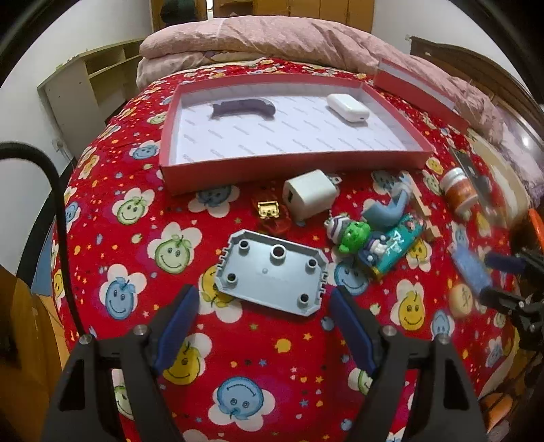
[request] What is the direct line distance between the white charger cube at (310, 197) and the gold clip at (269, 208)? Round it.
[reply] Just about 3 cm.
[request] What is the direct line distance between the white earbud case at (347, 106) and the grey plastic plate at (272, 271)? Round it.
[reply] Just about 22 cm.
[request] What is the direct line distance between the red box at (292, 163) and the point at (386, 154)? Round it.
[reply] Just about 9 cm.
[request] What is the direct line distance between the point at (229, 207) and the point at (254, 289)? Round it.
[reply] Just about 6 cm.
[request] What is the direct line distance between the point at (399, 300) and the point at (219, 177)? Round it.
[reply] Just about 16 cm.
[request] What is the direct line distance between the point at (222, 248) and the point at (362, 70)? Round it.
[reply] Just about 82 cm.
